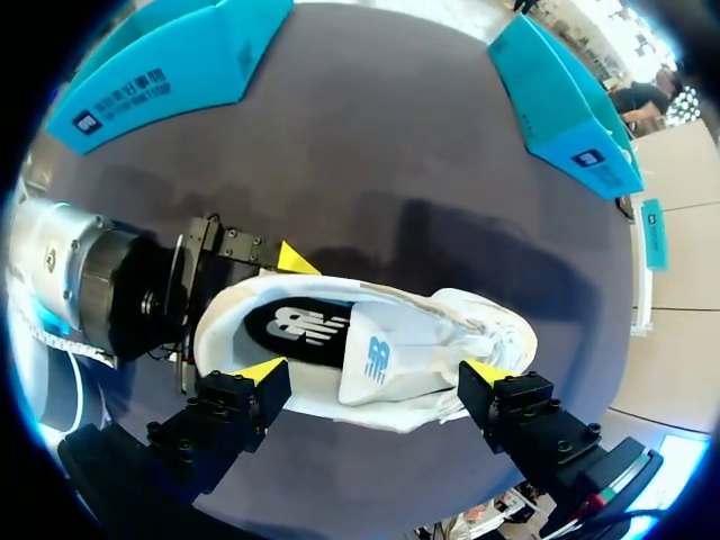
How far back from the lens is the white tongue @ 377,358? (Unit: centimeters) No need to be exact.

About 13cm from the camera.

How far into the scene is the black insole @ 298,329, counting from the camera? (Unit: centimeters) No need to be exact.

Depth: 16cm.

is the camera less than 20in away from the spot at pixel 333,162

yes

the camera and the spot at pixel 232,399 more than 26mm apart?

yes

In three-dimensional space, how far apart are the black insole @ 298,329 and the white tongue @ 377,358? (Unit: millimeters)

68mm or so.

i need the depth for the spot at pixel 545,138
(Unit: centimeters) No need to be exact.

Depth: 24cm.

